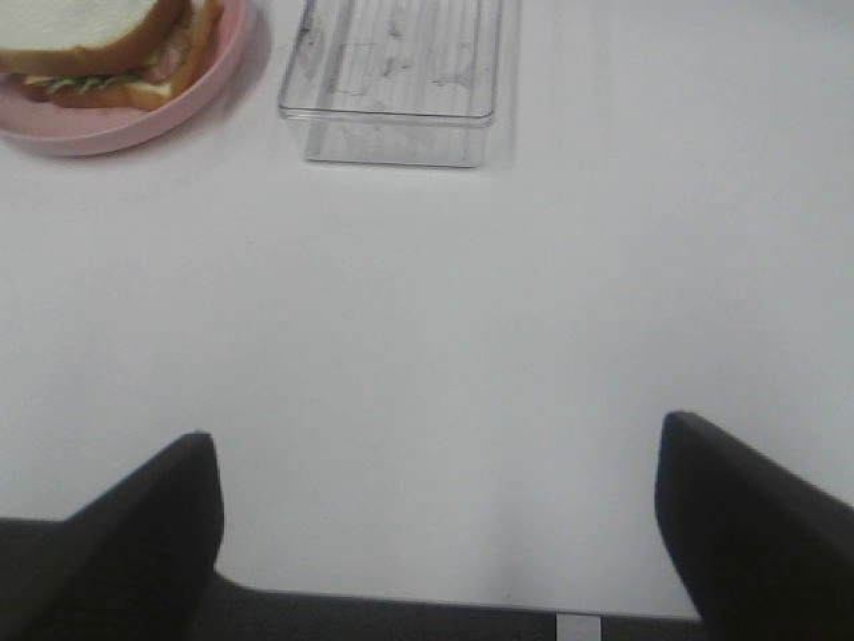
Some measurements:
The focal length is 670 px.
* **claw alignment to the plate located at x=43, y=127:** 10 in left / 1 in up
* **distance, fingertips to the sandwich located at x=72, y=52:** 17 in
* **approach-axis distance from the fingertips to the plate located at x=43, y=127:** 15 in
